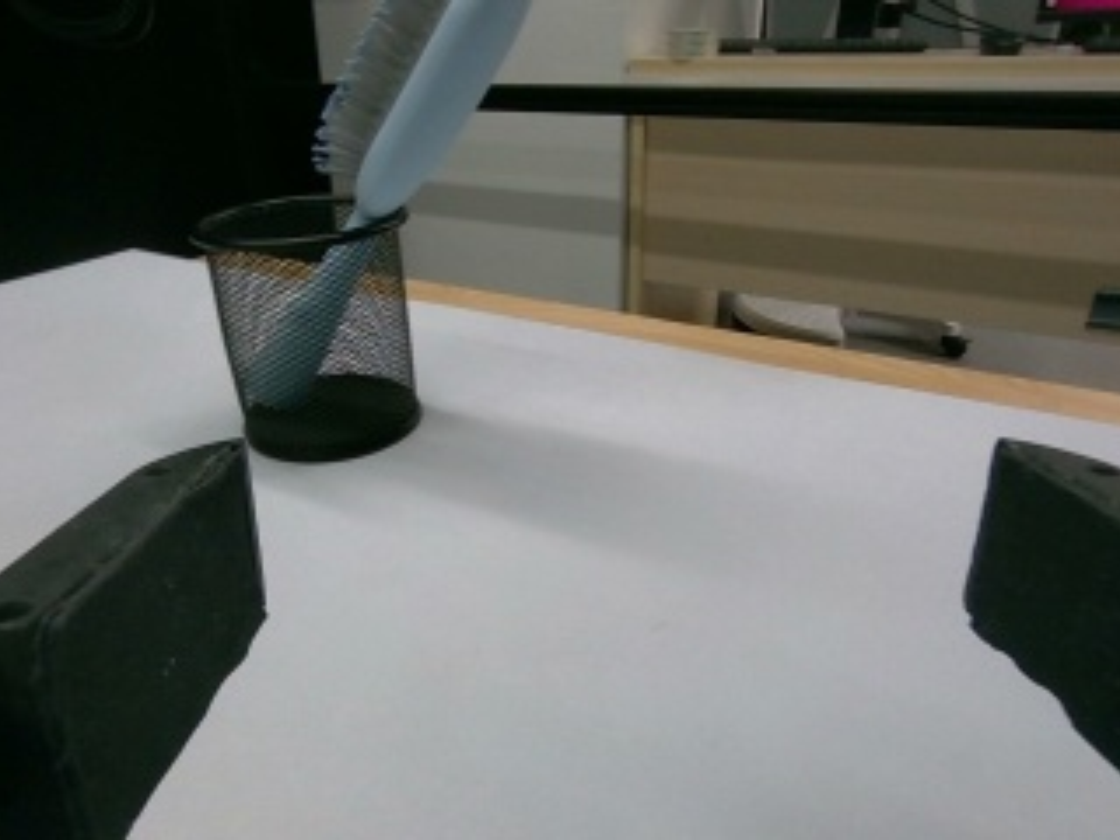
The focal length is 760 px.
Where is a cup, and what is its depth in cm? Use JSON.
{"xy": [316, 344], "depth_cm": 30.8}
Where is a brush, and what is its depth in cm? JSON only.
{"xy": [428, 50], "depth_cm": 25.7}
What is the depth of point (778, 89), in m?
1.027
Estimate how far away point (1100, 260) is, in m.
1.175
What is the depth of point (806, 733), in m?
0.197
